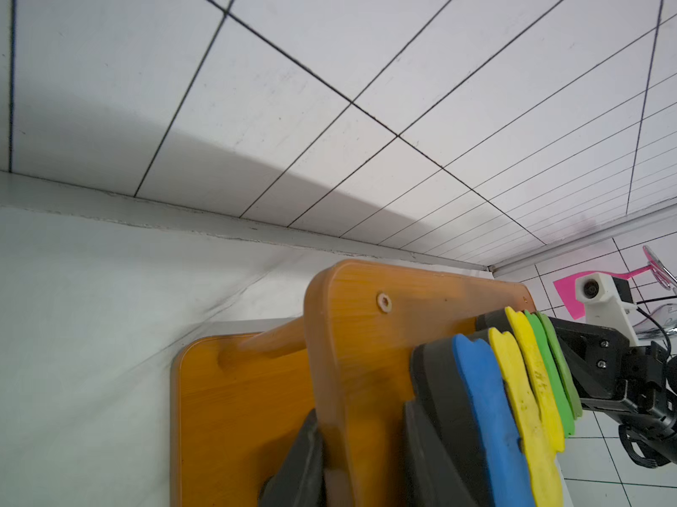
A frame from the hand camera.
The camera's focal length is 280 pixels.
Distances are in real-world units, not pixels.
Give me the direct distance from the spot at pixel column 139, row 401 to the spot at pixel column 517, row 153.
around 353 mm
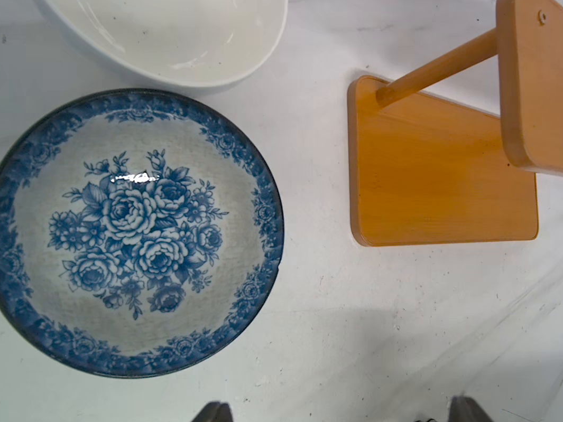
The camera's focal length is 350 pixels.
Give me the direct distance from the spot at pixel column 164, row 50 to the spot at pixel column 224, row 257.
around 121 mm
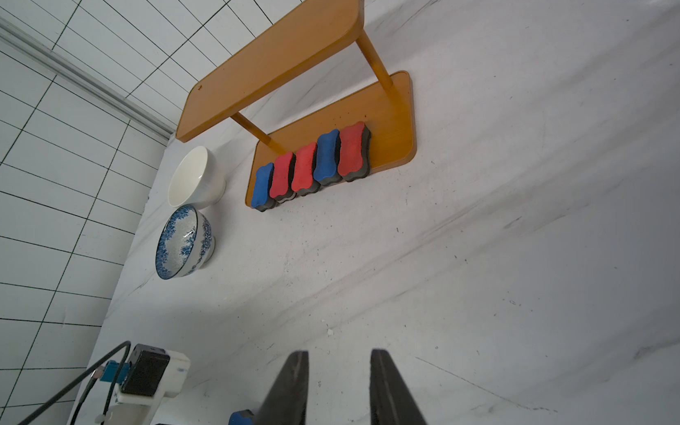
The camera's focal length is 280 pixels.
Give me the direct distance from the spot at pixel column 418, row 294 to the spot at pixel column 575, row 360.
around 118 mm
